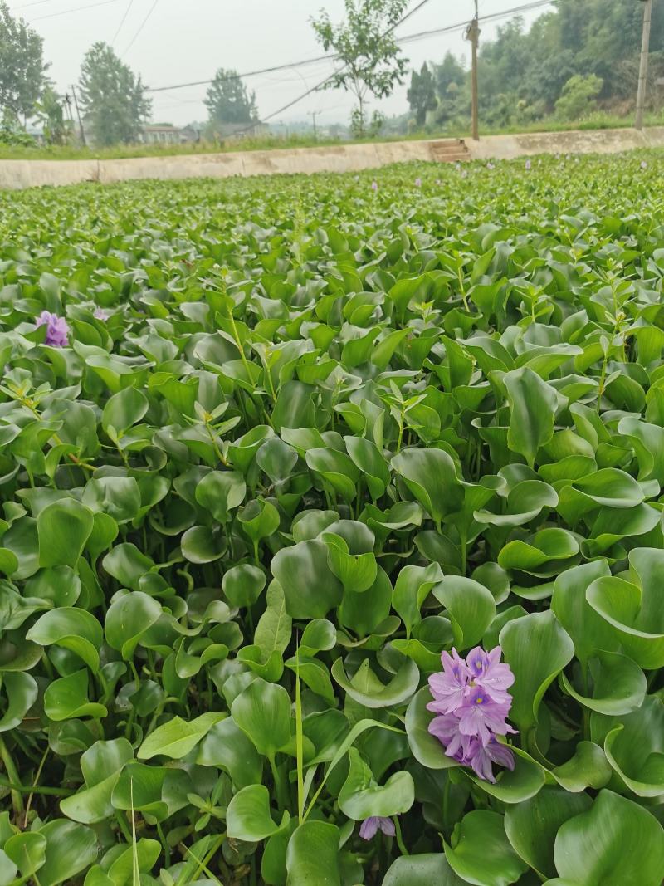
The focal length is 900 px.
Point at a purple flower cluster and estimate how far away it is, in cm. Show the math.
Position in the image: (473, 710)
Edges: (467, 655), (480, 777)
Size in the image = sqrt((480 - 467)**2 + (777 - 655)**2) = 123 px
True size ~ 12.4 cm
Distance from the camera = focal length * true size / size in the image = 900 * 12.4 / 123 = 90.7 cm
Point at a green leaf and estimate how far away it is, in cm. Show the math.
Position in the image: (534, 661)
Edges: (522, 731), (542, 612)
Size in the image = sqrt((542 - 522)**2 + (731 - 612)**2) = 121 px
True size ~ 12.1 cm
Distance from the camera = focal length * true size / size in the image = 900 * 12.1 / 121 = 90.0 cm
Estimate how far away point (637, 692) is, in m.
0.902
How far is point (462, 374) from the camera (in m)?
0.942
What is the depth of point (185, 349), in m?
0.961
